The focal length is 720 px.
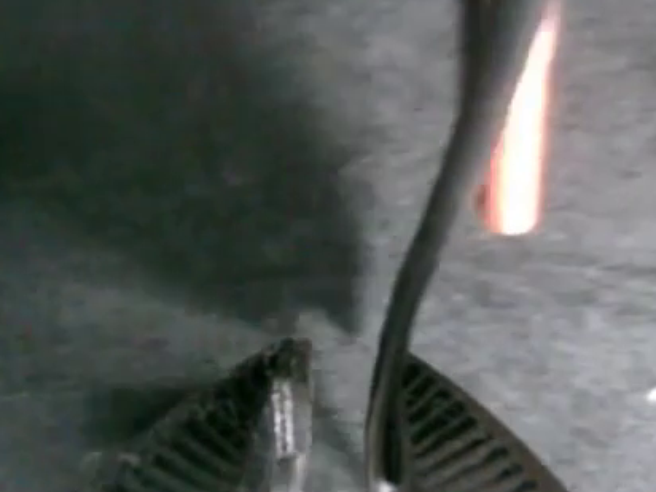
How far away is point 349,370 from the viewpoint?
0.145 m

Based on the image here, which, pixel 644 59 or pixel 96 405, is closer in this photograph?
pixel 644 59

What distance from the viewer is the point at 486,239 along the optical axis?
130 millimetres

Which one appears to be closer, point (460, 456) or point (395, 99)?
point (460, 456)

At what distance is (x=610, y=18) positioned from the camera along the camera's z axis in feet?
0.367

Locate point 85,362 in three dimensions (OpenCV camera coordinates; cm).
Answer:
(-5.0, 2.4, 14.9)

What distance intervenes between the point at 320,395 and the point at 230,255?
0.119 feet

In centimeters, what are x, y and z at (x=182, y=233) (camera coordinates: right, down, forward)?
(-2.7, -0.2, 13.4)

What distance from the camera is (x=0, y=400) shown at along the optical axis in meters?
0.155

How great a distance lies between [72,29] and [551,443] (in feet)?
0.399

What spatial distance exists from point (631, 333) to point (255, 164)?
0.079 m

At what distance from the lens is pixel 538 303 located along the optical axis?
13.5 centimetres

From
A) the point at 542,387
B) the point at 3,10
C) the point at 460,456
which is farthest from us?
the point at 542,387

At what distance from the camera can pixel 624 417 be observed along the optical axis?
0.146 metres

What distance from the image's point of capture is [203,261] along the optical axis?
13.7 cm

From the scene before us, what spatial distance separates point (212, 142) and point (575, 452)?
99 mm

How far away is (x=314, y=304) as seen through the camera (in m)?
0.139

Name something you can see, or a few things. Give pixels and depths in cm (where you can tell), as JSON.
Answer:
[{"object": "black cable", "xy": [441, 198]}, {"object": "blurred copper bolt", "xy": [521, 136], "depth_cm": 11.5}]
